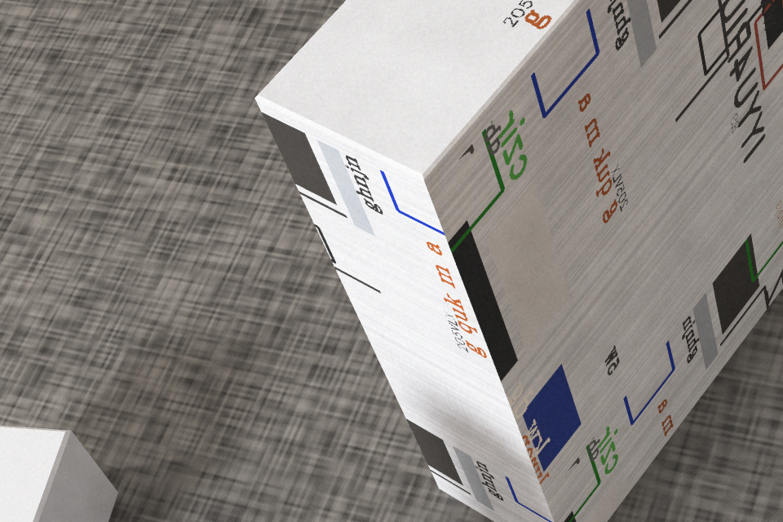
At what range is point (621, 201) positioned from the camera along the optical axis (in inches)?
20.92

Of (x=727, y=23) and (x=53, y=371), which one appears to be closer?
(x=727, y=23)

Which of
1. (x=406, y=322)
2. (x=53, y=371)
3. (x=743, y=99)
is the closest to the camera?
(x=406, y=322)

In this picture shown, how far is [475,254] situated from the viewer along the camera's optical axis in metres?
0.480

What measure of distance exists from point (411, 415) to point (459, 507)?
5.5cm

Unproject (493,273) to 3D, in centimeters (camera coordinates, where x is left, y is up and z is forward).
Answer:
(-2.8, -0.3, 49.1)

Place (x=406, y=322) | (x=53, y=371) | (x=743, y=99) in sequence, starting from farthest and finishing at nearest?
(x=53, y=371)
(x=743, y=99)
(x=406, y=322)

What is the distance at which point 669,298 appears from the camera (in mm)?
584

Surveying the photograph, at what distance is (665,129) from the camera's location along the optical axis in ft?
1.755

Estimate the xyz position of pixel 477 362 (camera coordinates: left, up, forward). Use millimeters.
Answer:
(-25, -29, 519)

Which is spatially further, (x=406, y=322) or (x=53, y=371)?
(x=53, y=371)

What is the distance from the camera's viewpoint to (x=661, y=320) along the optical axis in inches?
23.10

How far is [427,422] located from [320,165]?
0.138 meters

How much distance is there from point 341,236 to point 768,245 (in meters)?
0.185

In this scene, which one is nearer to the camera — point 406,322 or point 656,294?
point 406,322

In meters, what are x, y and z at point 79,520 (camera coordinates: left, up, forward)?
(0.111, -0.092, 0.648)

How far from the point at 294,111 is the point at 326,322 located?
0.237 meters

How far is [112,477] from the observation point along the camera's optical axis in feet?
2.236

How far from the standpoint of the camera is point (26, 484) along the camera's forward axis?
2.065ft

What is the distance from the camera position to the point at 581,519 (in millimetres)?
601

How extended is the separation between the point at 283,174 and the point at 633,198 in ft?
0.797

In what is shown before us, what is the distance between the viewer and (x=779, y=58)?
1.887 feet

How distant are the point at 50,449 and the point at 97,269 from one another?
4.95 inches
